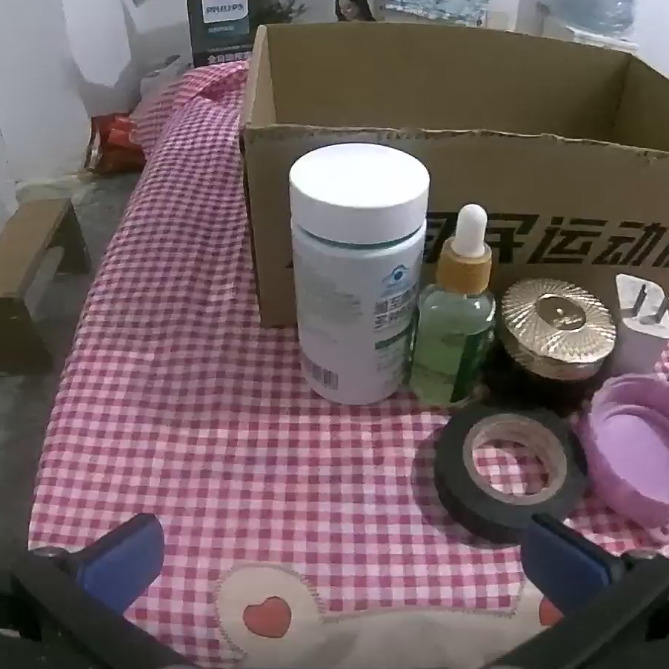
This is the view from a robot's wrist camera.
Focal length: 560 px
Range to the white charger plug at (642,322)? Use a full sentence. Measured from the camera, the white charger plug at (642,322) is 23.3cm away.
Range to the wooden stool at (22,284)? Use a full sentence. Measured from the camera, the wooden stool at (22,284) is 78.6cm away.
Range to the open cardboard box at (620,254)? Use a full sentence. Measured from the camera, the open cardboard box at (620,254) is 26.7cm away.
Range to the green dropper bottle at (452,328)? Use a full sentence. Measured from the camera, the green dropper bottle at (452,328) is 22.3cm away.
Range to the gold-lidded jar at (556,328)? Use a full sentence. Measured from the camera, the gold-lidded jar at (556,328) is 23.4cm away.
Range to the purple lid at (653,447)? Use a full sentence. Measured from the camera, the purple lid at (653,447) is 23.8cm away.
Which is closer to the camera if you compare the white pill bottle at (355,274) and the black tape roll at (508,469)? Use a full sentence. Depth-wise, of the white pill bottle at (355,274) and the black tape roll at (508,469), the nearer is the white pill bottle.
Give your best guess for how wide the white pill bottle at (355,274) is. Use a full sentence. From the image, the width of the white pill bottle at (355,274) is estimated at 4.9cm.
